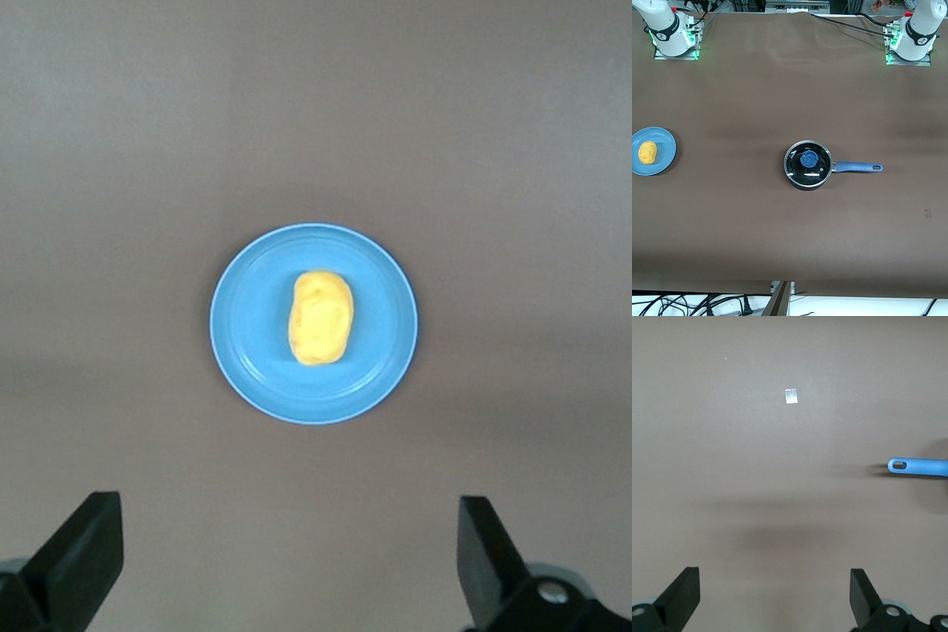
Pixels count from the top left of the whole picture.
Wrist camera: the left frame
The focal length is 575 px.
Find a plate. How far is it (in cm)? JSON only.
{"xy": [249, 341], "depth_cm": 56.5}
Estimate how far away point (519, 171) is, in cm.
54.2
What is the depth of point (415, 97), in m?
0.529
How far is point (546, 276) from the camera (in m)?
0.561
